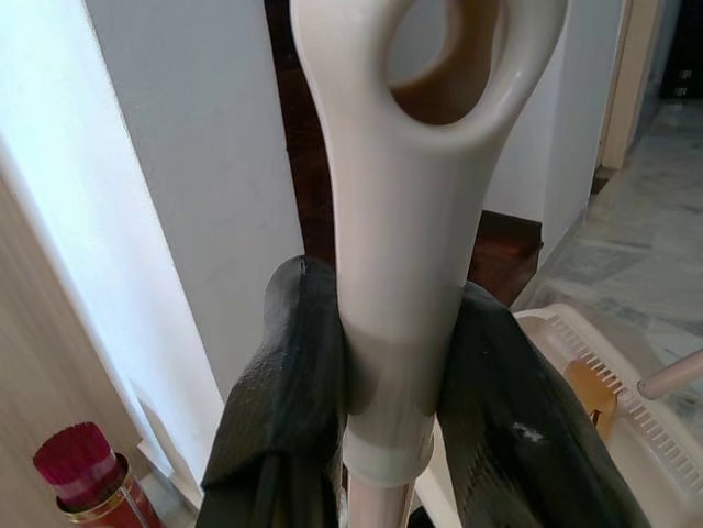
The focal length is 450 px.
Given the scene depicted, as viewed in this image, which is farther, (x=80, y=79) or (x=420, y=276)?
(x=80, y=79)

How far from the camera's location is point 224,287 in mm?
451

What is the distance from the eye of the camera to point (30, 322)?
74.6 centimetres

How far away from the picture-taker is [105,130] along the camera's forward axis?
384 millimetres

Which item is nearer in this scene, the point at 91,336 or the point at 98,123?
the point at 98,123

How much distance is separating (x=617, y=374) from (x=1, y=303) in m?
0.872

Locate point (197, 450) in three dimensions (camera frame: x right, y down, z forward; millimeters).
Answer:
(-242, 291, 680)

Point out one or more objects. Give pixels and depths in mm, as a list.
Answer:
- red tin [93,479]: 694 mm

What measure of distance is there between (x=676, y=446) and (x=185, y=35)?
0.564 m

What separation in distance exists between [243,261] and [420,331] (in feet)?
1.338

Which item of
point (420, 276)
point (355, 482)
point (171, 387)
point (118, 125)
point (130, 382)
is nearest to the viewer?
point (420, 276)

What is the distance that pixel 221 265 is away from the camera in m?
0.440

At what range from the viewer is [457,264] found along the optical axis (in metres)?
0.068

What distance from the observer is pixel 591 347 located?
452mm

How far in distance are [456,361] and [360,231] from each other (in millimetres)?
28

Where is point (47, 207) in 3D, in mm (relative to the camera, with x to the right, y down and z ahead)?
(-441, -77, 637)

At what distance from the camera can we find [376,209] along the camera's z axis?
61 mm

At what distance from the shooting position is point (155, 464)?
893mm
